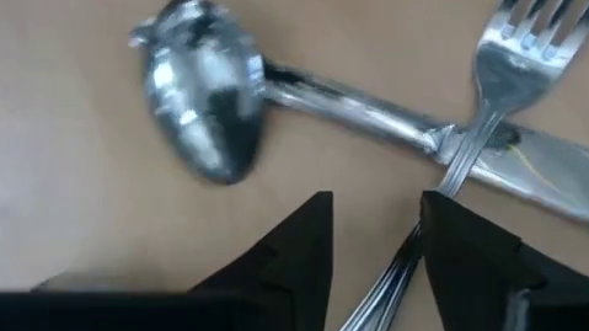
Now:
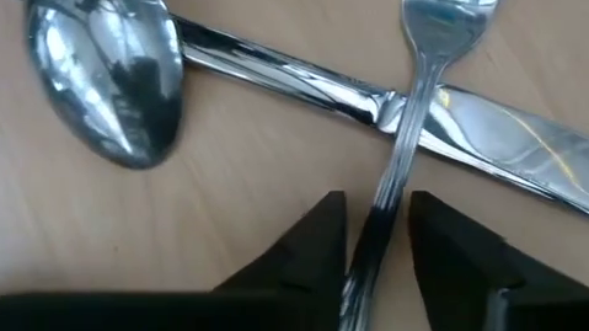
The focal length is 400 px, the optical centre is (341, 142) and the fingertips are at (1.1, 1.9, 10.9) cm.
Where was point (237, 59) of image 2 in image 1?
[314, 94]
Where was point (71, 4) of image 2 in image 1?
[178, 43]
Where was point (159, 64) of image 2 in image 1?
[242, 92]
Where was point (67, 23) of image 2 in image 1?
[174, 59]
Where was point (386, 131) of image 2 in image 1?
[441, 162]
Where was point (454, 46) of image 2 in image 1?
[519, 94]
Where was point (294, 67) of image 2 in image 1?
[363, 102]
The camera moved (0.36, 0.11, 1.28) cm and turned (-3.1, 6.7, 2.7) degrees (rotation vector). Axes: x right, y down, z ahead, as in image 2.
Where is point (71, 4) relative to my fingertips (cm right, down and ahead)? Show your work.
Match in image 1: (178, 43)
Lens distortion: small
Without the rotation = (178, 43) rotated by (3.1, -6.7, -2.7) degrees = (112, 23)
Shift in x = 112 - 71 = 41 px
Pixels from centre = 112 - 341 = -229 px
Depth = (focal length * move right - pixels from centre * move ahead) / shift = (400 * 0.36 - (-229) * 1.28) / 41 = (144 - (-293.12)) / 41 = 437.12 / 41 = 10.7 cm
Right of the camera = (x - centre x) * depth / focal length = (71 - 341) * 10.7 / 400 = -7.2 cm
Down from the camera = (y - centre y) * depth / focal length = (4 - 142) * 10.7 / 400 = -3.7 cm
From the fingertips = (right, down, depth) - fingertips = (-7.2, -3.7, 10.7) - (1.1, 1.9, 10.9) = (-8.3, -5.6, -0.2) cm
Would closing now pinch that exact spot? no
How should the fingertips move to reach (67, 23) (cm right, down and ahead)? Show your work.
Match in image 1: (174, 59)
Lens distortion: too large to triangulate
Estimated depth ≈ 10.3 cm
Right of the camera = (x - centre x) * depth / focal length = (67 - 341) * 10.3 / 400 = -7.1 cm
Down from the camera = (y - centre y) * depth / focal length = (23 - 142) * 10.3 / 400 = -3.1 cm
From the fingertips = (right, down, depth) - fingertips = (-7.1, -3.1, 10.3) - (1.1, 1.9, 10.9) = (-8.2, -5.0, -0.6) cm
Would closing now pinch that exact spot? no
